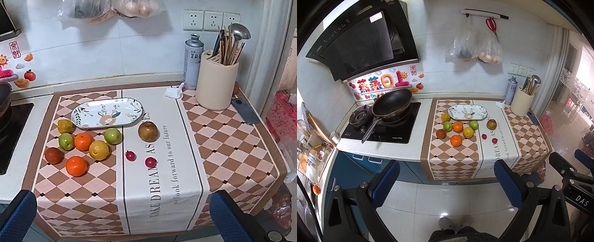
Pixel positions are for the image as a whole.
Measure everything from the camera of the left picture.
Of the orange at [76, 166] and the spot at [23, 22], which is a longer way from the camera?
Answer: spot at [23, 22]
Tell me the distance between the camera and the spot at [134, 3]. I need it in m. Number only.
Answer: 0.639
depth from camera for the spot at [163, 30]
I need it in m. Number only.
Answer: 0.822
In this image, which is closer: the spot at [107, 239] or the spot at [167, 179]?
Answer: spot at [167, 179]
How far is the orange at [76, 166] located from the spot at [163, 30] in m? Number only.
Answer: 0.631
